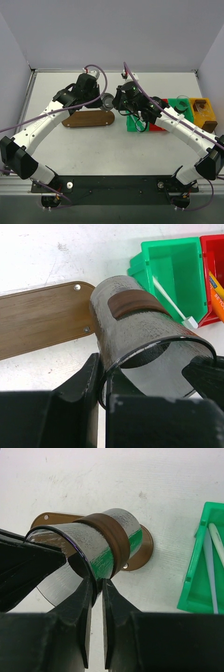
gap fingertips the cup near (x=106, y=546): 0.032 m.
